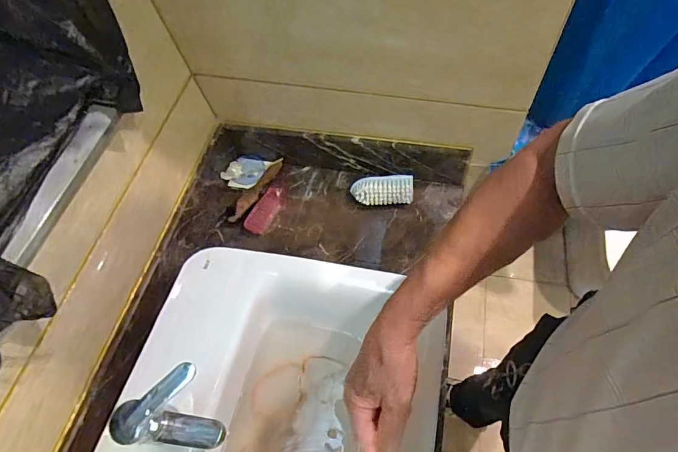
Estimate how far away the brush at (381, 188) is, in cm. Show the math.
Edge pixels: (349, 192), (413, 188)
Real span across the line of sight ≈ 13.1 cm
Span in pixels = √((413 - 349)² + (192 - 188)²) = 64 px
Focal length ≈ 400 px
Distance from the camera = focal length · real span / span in pixels = 400 · 13.1 / 64 = 81.9 cm
